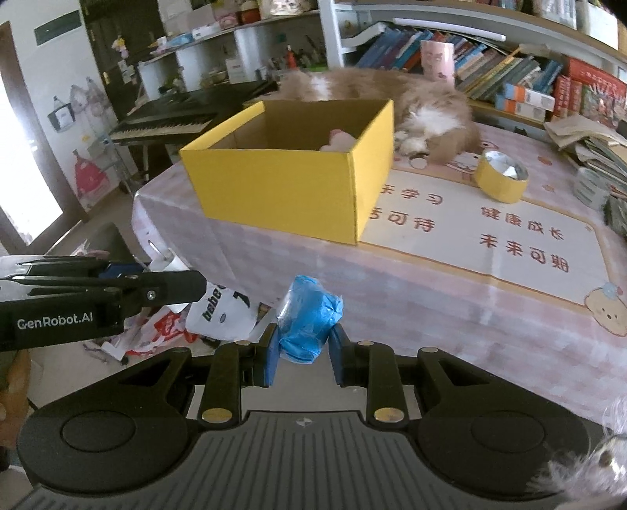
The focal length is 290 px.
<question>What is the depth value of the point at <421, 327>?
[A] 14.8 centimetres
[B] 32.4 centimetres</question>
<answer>B</answer>
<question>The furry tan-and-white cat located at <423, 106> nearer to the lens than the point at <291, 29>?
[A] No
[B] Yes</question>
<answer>B</answer>
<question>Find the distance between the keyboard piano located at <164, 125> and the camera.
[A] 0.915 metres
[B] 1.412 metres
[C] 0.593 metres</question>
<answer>A</answer>
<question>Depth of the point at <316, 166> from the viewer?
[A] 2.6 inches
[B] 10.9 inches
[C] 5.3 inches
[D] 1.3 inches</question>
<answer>B</answer>
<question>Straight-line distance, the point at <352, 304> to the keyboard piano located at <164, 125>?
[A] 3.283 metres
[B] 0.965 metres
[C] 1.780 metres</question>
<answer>B</answer>
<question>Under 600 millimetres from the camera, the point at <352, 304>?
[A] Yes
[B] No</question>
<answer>A</answer>
